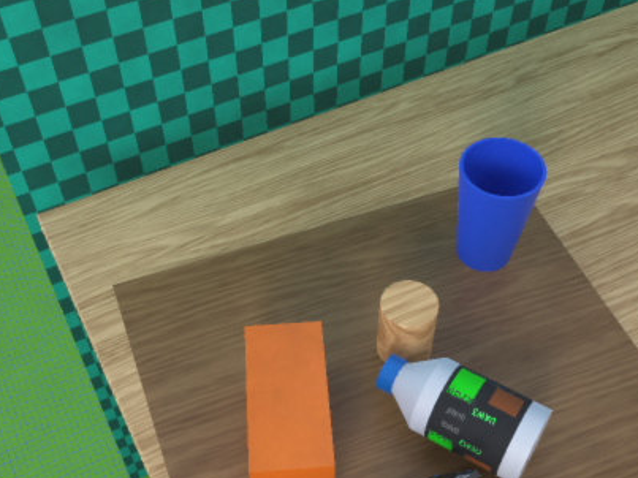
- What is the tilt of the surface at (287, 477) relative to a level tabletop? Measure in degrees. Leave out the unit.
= 89
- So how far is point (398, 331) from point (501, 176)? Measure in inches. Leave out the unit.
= 7
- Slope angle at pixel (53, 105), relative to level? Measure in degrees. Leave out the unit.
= 90
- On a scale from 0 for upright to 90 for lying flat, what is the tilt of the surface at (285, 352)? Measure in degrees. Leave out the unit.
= 90
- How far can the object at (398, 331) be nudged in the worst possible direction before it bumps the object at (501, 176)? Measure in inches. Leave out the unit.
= 3
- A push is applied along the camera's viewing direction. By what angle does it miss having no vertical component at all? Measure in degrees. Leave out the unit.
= 50
